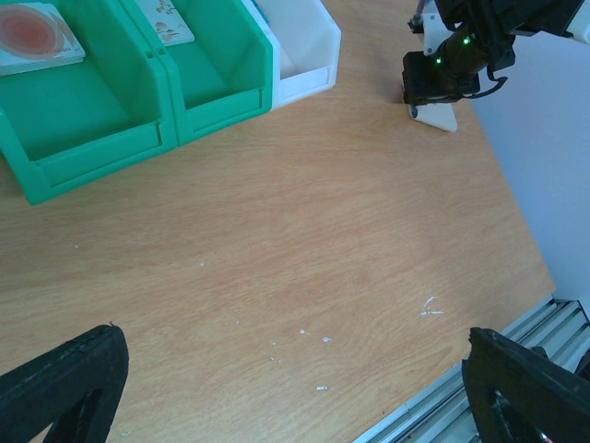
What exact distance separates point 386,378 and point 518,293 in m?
0.340

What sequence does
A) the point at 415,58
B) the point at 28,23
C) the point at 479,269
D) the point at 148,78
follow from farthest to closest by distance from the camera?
1. the point at 479,269
2. the point at 415,58
3. the point at 28,23
4. the point at 148,78

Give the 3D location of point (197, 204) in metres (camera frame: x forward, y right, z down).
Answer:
(0.341, -0.089, -0.014)

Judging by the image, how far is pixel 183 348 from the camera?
0.955ft

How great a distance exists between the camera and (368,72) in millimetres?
572

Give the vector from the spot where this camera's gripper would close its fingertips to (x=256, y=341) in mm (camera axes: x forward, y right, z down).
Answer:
(231, -33, 77)

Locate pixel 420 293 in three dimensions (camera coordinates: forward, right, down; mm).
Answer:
(464, 166, 95)

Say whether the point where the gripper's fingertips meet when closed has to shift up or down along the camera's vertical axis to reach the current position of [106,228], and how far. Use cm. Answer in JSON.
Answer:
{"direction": "up", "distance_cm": 2.6}

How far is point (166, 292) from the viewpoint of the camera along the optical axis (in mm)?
299

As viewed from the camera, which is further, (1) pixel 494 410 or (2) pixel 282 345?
(2) pixel 282 345

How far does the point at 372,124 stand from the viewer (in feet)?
1.743

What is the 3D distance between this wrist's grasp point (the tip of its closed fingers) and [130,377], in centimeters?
22.4

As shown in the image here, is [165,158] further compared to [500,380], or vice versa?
[165,158]

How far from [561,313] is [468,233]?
0.268 metres

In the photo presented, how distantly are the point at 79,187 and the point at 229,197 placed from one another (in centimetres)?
13.0

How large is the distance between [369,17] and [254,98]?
401mm

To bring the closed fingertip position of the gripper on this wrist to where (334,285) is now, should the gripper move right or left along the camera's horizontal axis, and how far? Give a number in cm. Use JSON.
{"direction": "right", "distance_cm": 4.5}

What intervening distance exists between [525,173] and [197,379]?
28.28 inches

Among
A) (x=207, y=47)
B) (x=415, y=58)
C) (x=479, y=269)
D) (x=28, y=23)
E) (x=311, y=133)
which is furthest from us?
(x=479, y=269)

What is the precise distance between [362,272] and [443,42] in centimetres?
30.3

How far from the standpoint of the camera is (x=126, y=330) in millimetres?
274

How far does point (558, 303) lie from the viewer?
0.679 m

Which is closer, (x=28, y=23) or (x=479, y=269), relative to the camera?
(x=28, y=23)

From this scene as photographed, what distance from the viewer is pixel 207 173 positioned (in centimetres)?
35.7

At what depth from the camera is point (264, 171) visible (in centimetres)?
39.5

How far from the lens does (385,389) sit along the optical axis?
0.383 metres

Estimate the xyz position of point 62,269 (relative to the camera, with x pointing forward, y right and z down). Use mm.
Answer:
(265, -170, 38)
